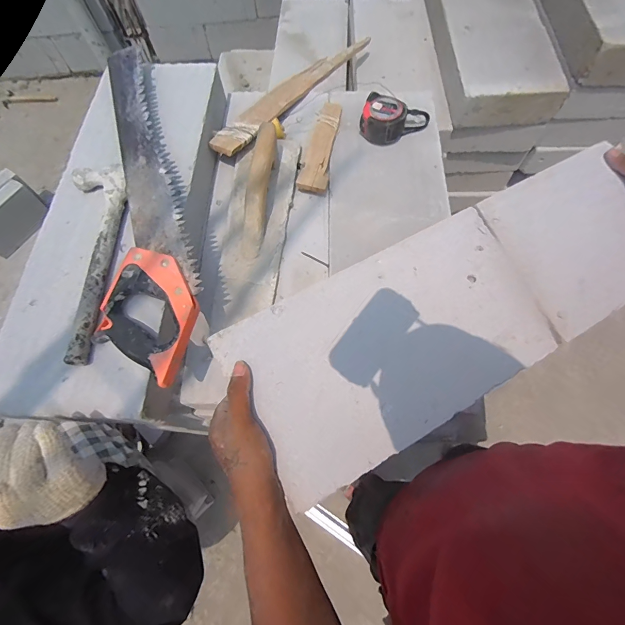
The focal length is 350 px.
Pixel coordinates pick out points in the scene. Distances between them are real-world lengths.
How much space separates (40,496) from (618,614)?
1.354ft

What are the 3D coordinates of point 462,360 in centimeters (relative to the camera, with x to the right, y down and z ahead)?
(16.7, 5.4, 39.0)

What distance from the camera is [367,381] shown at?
1.226ft

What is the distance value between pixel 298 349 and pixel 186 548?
339 mm

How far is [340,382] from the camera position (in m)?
0.37

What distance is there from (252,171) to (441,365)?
0.38 metres

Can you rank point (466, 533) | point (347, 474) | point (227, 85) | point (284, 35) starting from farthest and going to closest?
point (227, 85) → point (284, 35) → point (347, 474) → point (466, 533)

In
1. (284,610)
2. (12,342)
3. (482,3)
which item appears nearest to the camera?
(284,610)

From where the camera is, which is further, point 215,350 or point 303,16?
point 303,16

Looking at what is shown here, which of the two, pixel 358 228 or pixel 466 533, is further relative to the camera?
pixel 358 228

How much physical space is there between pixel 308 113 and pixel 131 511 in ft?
2.30

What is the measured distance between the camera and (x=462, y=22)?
781 millimetres

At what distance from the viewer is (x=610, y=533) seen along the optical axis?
0.548ft

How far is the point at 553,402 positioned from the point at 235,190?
144.7 centimetres

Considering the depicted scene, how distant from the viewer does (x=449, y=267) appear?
414 millimetres

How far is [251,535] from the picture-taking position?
0.29 meters

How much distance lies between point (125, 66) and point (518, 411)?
158.7 cm

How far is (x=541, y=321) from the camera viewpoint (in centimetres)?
41.8

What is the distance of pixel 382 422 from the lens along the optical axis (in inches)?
14.41

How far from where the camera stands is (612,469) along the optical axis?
211mm

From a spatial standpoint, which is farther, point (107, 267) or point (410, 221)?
point (410, 221)

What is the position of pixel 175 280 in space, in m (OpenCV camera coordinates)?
(-0.161, -0.038, 0.413)

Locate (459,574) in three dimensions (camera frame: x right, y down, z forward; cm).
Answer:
(8.1, 14.5, 19.5)
